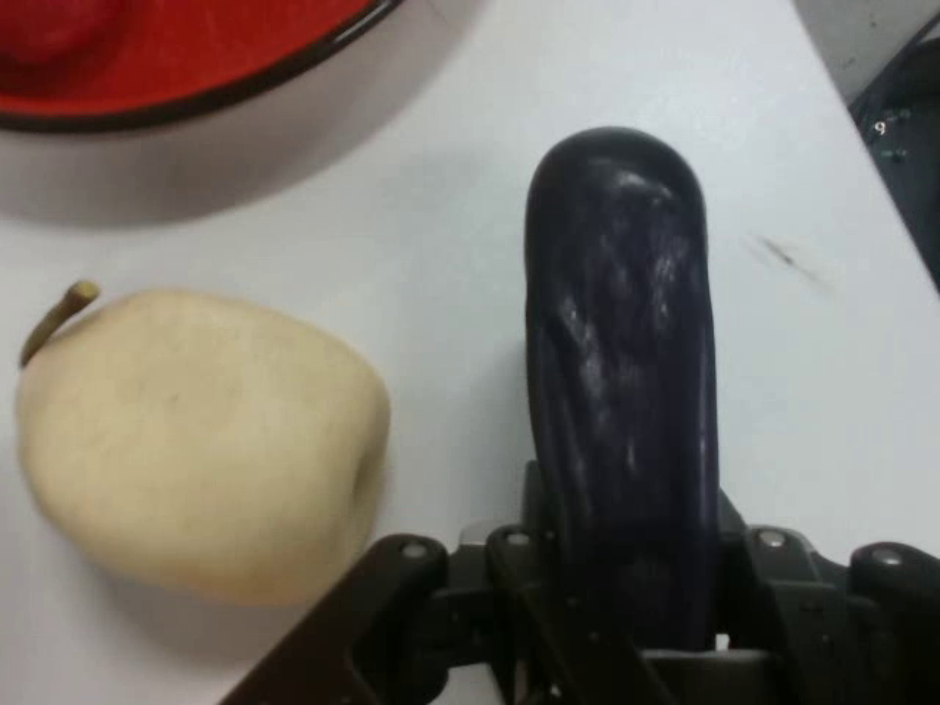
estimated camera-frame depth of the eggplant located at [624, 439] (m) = 0.145
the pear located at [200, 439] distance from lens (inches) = 7.2
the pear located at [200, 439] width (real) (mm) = 88
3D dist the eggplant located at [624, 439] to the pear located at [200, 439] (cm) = 8.9
